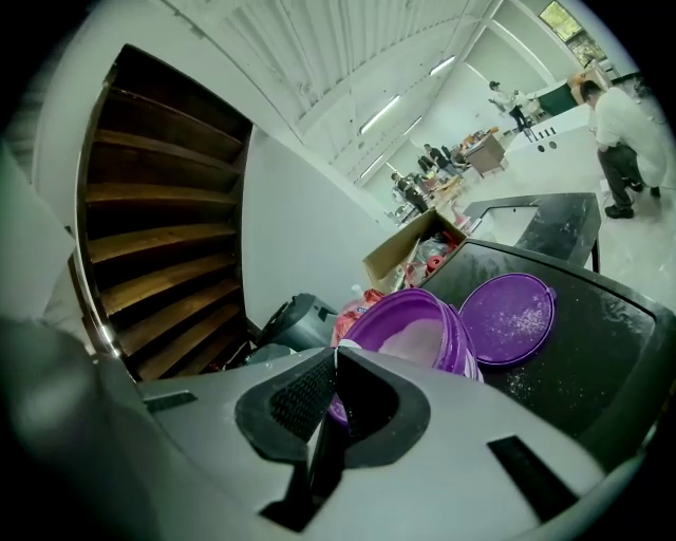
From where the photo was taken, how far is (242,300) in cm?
160.1

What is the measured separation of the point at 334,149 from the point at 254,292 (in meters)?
3.185

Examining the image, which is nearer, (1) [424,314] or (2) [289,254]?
(1) [424,314]

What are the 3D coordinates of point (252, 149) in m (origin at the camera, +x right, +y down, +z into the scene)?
(-0.793, -1.156, 1.215)

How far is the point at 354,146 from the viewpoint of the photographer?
316.3 cm

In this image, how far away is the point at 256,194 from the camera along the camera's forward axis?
1327 millimetres

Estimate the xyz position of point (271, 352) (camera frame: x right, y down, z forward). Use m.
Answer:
(-0.258, 0.336, 0.580)

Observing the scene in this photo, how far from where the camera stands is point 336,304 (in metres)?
1.570

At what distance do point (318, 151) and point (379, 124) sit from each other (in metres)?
1.795

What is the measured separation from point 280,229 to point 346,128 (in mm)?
2739

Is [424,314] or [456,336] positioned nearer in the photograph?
[456,336]

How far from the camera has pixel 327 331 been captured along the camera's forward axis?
1081mm

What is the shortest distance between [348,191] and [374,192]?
4379mm

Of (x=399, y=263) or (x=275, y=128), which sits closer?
(x=399, y=263)

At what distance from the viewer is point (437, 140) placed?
3319 mm

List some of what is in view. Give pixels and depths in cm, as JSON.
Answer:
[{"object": "tub", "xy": [417, 322], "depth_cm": 20.7}]

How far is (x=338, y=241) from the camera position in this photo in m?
1.408

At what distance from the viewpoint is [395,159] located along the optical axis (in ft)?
14.307
